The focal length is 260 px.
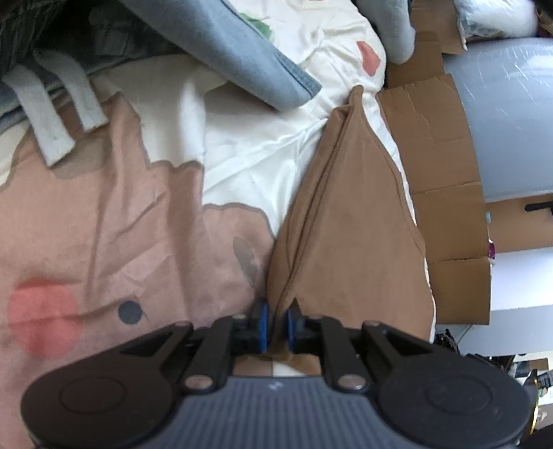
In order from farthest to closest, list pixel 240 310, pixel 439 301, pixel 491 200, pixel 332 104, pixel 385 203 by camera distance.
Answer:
pixel 439 301, pixel 491 200, pixel 385 203, pixel 332 104, pixel 240 310

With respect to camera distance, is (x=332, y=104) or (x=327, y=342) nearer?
(x=327, y=342)

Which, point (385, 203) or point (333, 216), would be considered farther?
point (385, 203)

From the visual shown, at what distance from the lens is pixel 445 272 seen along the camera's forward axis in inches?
27.22

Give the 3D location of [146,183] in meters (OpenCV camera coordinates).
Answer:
(-0.072, -0.024, 0.128)

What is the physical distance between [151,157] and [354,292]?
246 mm

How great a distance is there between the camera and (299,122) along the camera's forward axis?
0.253 m

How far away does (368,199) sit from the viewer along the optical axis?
1.086 ft

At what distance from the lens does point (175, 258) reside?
5.34 inches

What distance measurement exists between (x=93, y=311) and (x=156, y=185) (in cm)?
7.6

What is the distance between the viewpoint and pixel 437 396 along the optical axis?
4.8 cm

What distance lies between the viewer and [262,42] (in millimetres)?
167

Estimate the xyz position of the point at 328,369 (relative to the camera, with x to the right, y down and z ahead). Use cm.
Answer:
(1.6, 4.4, 6.8)

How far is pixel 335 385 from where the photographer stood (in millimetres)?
60

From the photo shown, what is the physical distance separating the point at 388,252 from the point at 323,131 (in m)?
0.211

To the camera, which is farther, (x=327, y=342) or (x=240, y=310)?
(x=240, y=310)

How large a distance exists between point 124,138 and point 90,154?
0.072 ft

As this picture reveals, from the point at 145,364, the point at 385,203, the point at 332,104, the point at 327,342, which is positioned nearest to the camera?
the point at 145,364

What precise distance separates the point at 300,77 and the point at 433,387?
0.247 metres

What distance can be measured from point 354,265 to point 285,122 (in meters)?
0.174

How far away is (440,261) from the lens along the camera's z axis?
2.280 feet

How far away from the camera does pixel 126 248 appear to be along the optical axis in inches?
4.54

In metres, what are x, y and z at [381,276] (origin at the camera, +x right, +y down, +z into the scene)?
(0.154, 0.074, 0.345)
